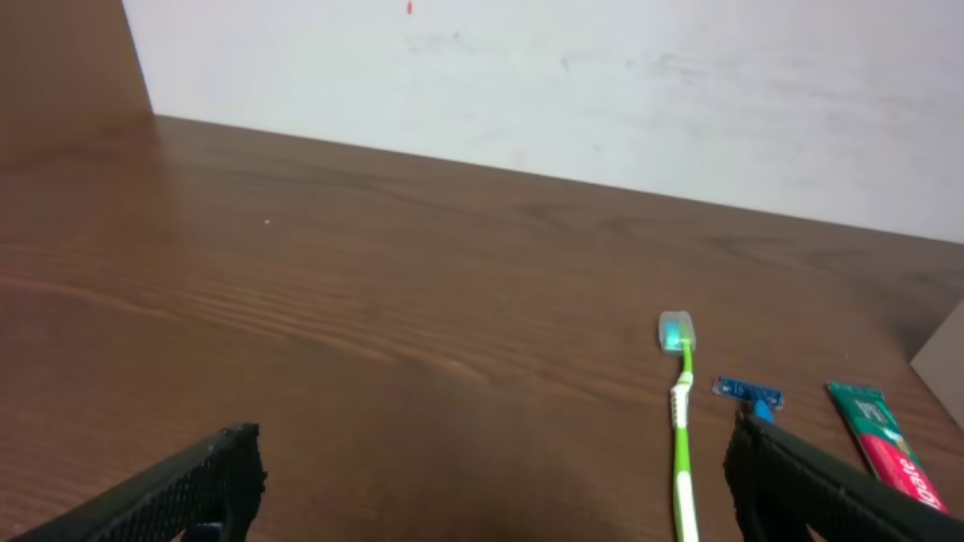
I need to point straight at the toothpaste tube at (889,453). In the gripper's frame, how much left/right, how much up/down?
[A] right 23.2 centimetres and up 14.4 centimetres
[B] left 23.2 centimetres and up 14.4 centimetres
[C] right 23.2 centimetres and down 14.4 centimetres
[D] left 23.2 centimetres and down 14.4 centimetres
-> C
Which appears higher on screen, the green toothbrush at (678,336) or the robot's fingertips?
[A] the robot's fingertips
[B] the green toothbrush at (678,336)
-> B
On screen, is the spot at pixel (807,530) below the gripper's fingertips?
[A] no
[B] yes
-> B
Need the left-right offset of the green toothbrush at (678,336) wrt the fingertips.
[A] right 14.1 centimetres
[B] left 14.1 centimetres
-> A
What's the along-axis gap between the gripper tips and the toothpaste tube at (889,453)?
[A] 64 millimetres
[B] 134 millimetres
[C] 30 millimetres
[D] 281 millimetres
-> B
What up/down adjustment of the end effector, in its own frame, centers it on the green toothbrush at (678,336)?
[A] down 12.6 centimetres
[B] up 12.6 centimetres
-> A
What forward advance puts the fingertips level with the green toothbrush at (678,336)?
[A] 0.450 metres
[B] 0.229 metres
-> B
